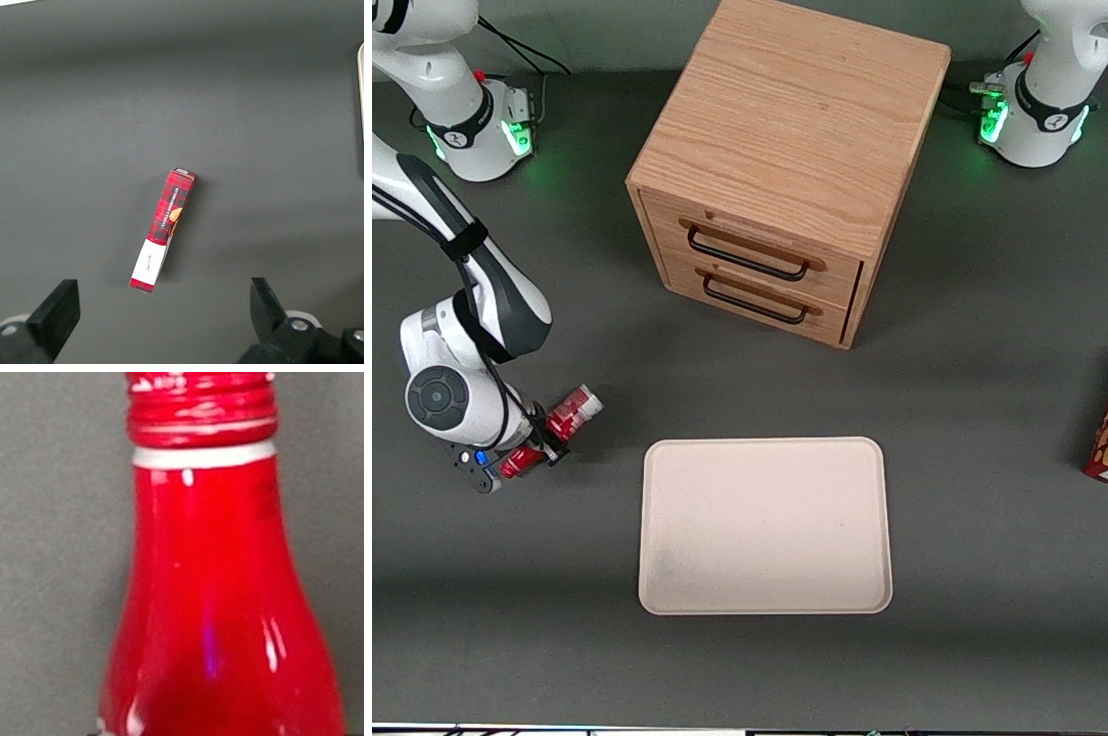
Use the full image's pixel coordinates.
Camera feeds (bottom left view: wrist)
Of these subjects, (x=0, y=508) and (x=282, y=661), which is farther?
(x=0, y=508)

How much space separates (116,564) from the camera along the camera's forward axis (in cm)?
15.7

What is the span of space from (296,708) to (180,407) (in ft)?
0.179

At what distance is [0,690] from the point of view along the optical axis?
0.165 meters

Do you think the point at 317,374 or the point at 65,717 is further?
the point at 65,717

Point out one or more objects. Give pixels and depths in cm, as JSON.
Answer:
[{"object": "bottle", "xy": [218, 712], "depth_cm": 11.3}]

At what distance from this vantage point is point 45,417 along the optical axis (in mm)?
149

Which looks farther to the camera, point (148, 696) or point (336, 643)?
point (336, 643)

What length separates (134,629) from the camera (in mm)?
122

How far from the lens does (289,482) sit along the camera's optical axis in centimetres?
15.1

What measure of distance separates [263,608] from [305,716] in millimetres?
21

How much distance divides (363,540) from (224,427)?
59mm

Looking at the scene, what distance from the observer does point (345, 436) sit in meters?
0.149

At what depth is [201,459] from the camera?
0.366ft

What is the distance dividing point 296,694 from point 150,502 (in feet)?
0.136

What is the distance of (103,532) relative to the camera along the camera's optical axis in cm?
15.5

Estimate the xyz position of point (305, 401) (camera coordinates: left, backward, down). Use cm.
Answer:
(-2.7, -14.7, -3.4)

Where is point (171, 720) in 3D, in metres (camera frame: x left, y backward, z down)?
(0.001, -0.115, 0.028)
